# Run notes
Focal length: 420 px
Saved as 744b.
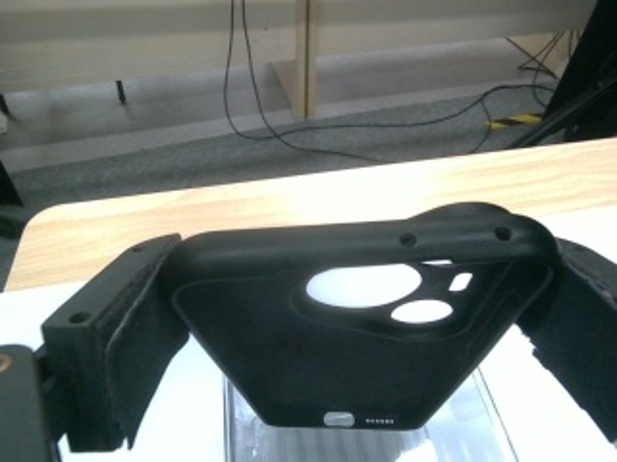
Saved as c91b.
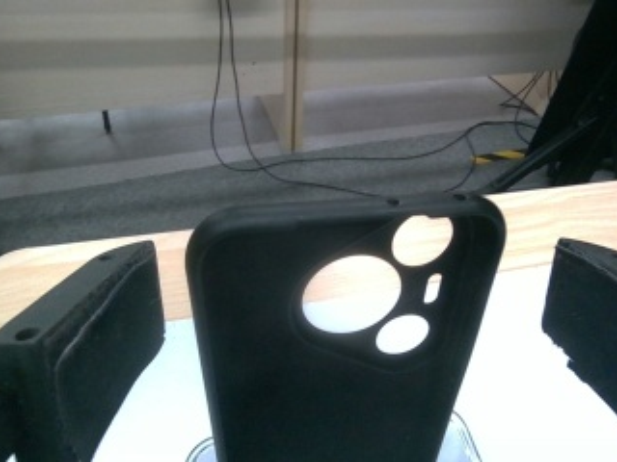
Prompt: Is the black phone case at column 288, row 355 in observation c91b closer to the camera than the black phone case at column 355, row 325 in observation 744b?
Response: No.

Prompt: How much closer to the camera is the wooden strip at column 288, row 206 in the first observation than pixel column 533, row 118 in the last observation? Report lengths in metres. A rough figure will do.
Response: 1.6 meters.

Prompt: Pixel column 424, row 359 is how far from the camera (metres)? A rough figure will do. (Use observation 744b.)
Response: About 0.1 meters.

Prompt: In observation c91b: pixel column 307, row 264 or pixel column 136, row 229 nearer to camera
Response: Pixel column 307, row 264.

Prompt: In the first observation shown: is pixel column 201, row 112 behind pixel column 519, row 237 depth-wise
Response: Yes.

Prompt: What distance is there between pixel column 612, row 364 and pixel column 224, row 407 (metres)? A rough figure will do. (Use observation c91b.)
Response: About 0.1 meters.

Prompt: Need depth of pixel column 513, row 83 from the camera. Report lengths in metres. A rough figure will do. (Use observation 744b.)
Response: About 1.8 meters.

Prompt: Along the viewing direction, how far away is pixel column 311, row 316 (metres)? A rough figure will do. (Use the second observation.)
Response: About 0.3 meters.

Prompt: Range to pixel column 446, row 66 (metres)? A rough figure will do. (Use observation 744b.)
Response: About 1.9 meters.

